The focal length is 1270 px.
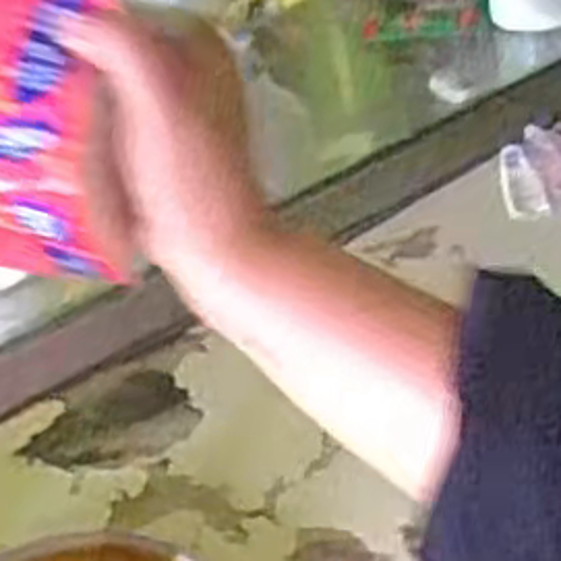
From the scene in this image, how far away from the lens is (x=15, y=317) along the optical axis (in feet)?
1.98

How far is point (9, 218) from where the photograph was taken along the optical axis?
0.45 metres

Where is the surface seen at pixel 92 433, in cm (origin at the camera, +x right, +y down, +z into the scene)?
(-13.8, 11.3, 94.9)

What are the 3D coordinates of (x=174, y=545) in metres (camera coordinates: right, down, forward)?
(-0.068, 0.171, 0.821)

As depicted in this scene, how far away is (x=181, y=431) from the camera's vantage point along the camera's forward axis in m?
0.95

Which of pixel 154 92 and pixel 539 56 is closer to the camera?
pixel 154 92

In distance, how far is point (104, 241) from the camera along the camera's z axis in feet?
1.49

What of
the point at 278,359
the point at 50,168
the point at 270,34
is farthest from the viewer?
the point at 270,34

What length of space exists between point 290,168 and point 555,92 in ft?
1.77

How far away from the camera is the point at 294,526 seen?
0.82 meters

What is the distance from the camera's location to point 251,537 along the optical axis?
82.0 centimetres

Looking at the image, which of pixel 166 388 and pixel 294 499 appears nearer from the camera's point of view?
pixel 294 499

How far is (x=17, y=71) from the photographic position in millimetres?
440

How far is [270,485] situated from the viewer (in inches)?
33.86

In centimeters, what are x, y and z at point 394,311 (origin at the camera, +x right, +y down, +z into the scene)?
(4.1, 1.1, 45.0)

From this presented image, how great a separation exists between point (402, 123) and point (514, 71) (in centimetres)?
25.5

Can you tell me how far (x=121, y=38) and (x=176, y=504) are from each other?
480 mm

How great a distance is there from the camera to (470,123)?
728mm

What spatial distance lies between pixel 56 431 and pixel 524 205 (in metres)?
0.45

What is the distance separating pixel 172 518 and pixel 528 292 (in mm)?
434

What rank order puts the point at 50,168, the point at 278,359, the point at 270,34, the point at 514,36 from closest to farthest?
the point at 50,168, the point at 278,359, the point at 514,36, the point at 270,34

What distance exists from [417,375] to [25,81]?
16.9 cm

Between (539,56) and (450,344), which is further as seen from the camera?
(539,56)
